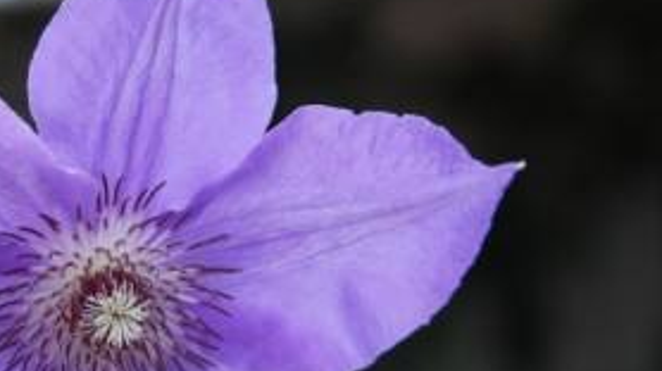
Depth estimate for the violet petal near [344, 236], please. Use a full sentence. Looking through the camera, the violet petal near [344, 236] is about 541 mm away.
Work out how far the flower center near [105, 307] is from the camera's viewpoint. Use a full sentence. From the lens, the flower center near [105, 307] is about 560 mm away.
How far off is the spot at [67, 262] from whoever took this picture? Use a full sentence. Along the camera's viewing axis, the spot at [67, 262] is 566 mm out.
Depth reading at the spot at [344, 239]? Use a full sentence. The distance from the camera to the spot at [344, 239] comes out to 541 mm.
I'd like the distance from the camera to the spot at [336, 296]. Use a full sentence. Relative to the camera, the spot at [336, 296] sits at a depth of 543 mm.
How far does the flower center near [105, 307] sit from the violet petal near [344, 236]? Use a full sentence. The distance of the violet petal near [344, 236] from the flower center near [105, 307] is about 56 mm.
